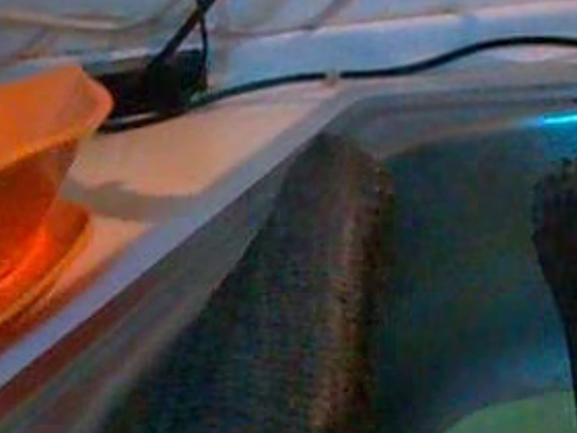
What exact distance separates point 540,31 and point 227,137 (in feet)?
0.67

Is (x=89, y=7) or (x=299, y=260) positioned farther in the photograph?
(x=89, y=7)

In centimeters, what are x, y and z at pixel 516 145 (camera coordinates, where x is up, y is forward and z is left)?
(3.8, 43.4, -12.3)

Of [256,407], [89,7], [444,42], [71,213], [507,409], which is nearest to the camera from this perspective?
[256,407]

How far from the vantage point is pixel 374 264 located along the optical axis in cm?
8.1

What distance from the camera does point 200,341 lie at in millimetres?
70

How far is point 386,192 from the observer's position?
3.77 inches

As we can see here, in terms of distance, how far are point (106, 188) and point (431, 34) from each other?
22.6cm

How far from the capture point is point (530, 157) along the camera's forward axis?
0.43 m

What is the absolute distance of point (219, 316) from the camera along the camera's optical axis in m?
0.07

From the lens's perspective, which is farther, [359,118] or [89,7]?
[89,7]

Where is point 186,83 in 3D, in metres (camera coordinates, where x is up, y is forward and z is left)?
(0.095, 0.592, 0.071)

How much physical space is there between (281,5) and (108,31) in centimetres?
14.6

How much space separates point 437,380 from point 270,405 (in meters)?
0.41

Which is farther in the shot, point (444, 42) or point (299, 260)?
point (444, 42)

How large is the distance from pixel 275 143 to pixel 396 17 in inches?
5.56

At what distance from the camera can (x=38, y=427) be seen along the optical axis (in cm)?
26.8

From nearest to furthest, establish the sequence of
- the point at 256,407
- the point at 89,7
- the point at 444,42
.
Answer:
1. the point at 256,407
2. the point at 444,42
3. the point at 89,7

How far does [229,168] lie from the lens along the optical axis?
1.495 ft

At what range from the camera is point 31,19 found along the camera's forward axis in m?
0.67

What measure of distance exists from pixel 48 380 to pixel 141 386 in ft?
0.10

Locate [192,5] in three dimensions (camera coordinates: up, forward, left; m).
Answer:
(0.152, 0.591, 0.068)

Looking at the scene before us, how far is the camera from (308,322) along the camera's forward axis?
0.224 feet
